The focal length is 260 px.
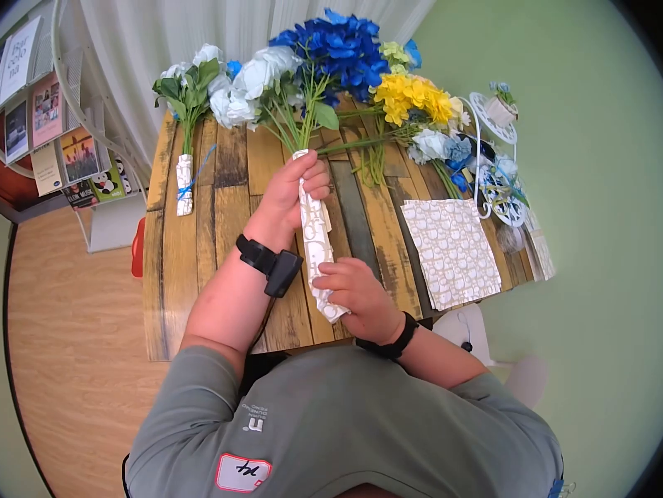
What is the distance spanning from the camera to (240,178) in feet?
1.767

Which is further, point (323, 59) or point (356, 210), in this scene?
point (356, 210)

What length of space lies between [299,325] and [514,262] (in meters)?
0.691

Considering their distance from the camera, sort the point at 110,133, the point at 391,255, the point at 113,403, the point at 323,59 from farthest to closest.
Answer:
the point at 113,403
the point at 110,133
the point at 391,255
the point at 323,59

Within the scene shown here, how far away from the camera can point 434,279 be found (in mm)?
561

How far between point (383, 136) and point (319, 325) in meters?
0.521

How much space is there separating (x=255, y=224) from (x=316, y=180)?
0.371 feet

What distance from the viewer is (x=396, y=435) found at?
19.8cm

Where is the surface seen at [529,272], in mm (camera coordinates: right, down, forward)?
(682, 72, 678)

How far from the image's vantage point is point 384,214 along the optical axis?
0.596 metres

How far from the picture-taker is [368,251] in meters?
0.547

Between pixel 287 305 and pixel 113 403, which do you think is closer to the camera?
pixel 287 305

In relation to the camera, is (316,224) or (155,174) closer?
(316,224)

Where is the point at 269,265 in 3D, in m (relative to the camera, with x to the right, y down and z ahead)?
(-0.090, 0.024, 0.366)

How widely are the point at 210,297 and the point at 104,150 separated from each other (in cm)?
78.0

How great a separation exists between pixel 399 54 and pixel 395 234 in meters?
0.550

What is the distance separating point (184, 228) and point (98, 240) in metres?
1.074

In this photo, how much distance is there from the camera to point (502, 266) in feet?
2.105

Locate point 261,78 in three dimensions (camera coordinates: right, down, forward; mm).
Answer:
(-108, -281, 340)

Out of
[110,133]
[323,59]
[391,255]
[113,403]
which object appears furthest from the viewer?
[113,403]

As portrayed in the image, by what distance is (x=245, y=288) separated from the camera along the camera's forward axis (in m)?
0.360

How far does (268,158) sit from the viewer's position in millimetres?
581

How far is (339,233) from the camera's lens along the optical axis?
21.32 inches
